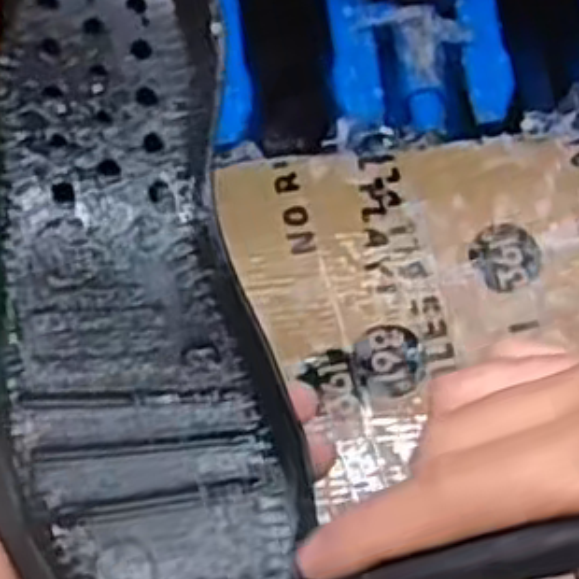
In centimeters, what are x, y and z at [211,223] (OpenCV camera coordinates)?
(-2.4, -2.1, 36.1)

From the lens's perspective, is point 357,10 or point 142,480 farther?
point 357,10

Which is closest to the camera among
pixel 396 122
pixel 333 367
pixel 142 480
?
pixel 142 480

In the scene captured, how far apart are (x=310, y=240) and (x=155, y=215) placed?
0.186 metres

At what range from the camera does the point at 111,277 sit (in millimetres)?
357

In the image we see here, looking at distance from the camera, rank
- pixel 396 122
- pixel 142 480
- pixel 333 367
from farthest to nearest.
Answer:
1. pixel 396 122
2. pixel 333 367
3. pixel 142 480

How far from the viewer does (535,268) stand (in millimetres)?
536

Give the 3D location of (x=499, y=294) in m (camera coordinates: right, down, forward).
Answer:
(0.098, 0.002, 0.532)

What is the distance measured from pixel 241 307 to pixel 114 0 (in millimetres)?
111

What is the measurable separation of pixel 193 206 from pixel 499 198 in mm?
227

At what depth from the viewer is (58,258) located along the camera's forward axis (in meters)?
0.351

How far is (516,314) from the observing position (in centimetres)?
52.8

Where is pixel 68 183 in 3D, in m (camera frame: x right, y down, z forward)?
(-0.069, -0.033, 0.357)

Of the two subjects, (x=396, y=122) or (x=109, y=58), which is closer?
(x=109, y=58)

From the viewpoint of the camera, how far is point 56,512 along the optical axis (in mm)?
330

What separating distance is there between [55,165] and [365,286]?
209 mm

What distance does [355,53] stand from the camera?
0.629 meters

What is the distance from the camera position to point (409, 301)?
532 mm

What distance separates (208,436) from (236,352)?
0.092 feet

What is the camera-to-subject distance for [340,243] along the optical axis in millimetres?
541

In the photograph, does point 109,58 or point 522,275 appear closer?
point 109,58

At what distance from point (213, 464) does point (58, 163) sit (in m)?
0.105

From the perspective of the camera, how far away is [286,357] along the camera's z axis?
0.525 meters
